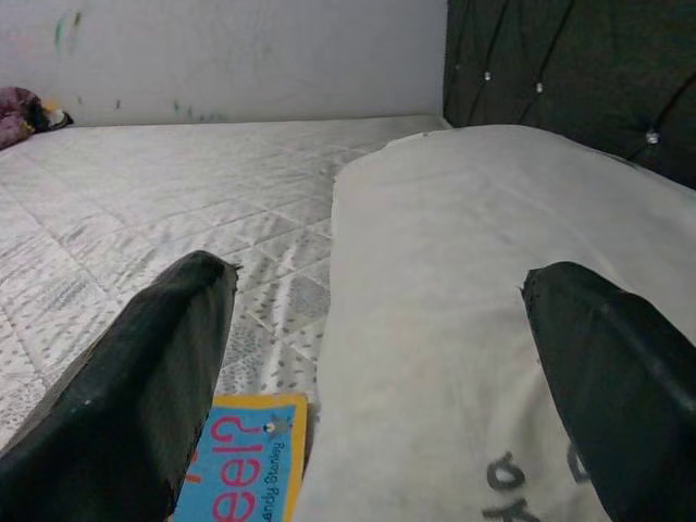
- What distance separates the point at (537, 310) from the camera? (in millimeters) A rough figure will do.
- 98 millimeters
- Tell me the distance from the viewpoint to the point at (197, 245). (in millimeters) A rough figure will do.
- 661 millimeters
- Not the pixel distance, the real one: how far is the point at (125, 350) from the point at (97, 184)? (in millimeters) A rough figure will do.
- 1016 millimeters
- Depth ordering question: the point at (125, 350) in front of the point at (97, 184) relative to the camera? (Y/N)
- Y
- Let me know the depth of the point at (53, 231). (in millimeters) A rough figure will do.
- 725 millimeters
